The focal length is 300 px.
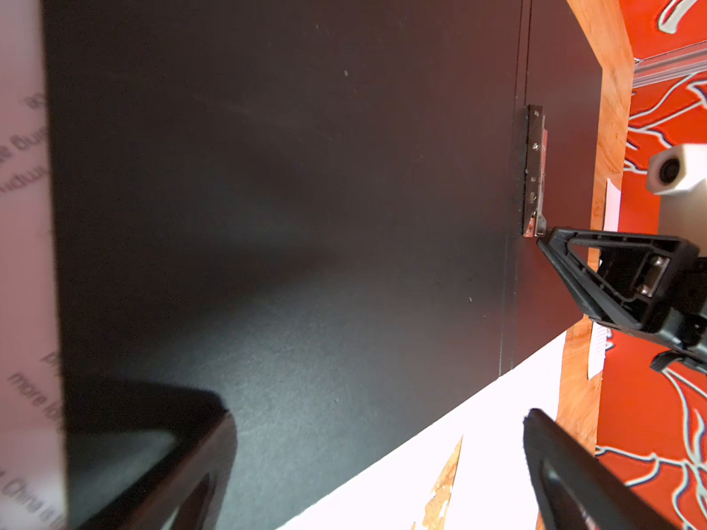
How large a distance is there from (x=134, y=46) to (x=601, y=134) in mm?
513

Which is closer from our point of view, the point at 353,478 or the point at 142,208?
the point at 142,208

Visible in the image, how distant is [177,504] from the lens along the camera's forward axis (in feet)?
0.245

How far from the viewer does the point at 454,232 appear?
6.80 inches

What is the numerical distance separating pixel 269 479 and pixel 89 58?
0.421 feet

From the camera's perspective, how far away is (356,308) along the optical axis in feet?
0.428

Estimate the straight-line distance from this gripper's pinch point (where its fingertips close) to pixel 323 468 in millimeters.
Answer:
50

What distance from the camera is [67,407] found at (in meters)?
0.078

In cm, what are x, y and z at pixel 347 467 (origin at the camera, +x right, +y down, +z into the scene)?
(-0.2, 8.5, 13.7)

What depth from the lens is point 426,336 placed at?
16.4cm

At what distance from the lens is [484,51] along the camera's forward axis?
17.6 centimetres

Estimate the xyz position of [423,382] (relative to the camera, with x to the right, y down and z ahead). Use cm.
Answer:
(4.0, 6.2, 16.7)

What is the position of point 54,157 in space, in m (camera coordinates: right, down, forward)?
(-0.067, -0.023, 0.071)

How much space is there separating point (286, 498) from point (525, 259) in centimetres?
22.9

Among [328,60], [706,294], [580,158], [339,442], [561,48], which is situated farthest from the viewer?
[580,158]

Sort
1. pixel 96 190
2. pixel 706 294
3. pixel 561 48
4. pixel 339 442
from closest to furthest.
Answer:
pixel 96 190 < pixel 339 442 < pixel 706 294 < pixel 561 48

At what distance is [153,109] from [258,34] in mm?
40

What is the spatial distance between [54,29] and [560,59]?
13.50 inches

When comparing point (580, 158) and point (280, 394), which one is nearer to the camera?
point (280, 394)

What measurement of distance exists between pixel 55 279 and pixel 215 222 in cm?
3.6

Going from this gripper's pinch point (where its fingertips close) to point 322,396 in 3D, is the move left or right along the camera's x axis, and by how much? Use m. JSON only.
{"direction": "left", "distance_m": 0.019}

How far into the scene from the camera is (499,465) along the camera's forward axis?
0.820 feet

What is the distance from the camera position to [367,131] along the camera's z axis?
0.125 meters

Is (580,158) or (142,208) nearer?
(142,208)

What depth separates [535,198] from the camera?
0.765 ft

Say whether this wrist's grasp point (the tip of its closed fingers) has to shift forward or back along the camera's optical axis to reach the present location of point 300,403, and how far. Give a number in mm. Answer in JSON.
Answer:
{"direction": "forward", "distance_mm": 23}

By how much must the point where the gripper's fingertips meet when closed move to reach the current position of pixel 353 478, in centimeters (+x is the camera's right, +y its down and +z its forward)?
(-0.6, 4.4, 4.5)
